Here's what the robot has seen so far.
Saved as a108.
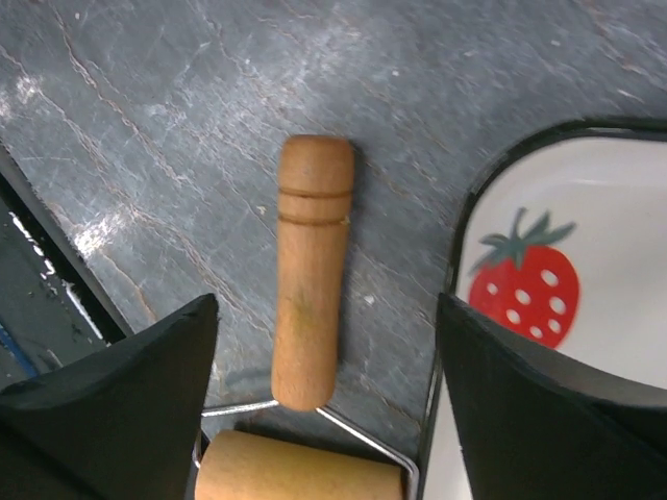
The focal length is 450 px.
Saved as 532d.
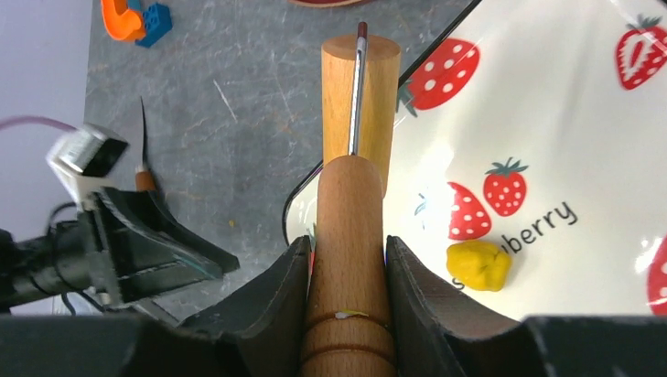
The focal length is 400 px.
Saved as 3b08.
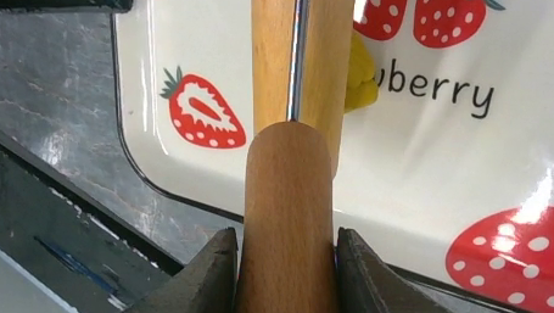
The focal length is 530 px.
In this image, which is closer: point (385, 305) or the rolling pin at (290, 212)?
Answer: point (385, 305)
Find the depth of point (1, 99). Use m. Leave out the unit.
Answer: 0.452
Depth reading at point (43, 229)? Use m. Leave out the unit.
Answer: 0.478
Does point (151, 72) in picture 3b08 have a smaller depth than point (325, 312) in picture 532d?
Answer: No.
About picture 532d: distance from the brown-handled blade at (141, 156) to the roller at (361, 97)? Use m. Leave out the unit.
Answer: 0.511
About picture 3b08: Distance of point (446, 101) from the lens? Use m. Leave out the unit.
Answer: 0.259
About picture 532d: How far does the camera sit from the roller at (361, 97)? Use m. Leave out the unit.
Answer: 0.179
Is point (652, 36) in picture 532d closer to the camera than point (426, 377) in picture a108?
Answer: No.
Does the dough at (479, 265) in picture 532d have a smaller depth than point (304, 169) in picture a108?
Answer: No.
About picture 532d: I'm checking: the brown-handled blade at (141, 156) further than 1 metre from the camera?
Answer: No.
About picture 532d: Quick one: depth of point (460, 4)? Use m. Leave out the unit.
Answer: 0.315
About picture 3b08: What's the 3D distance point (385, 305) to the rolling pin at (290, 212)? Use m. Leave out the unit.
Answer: 0.050
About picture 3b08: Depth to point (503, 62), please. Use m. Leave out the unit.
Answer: 0.240
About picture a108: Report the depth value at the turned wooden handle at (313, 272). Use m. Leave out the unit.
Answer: 0.175
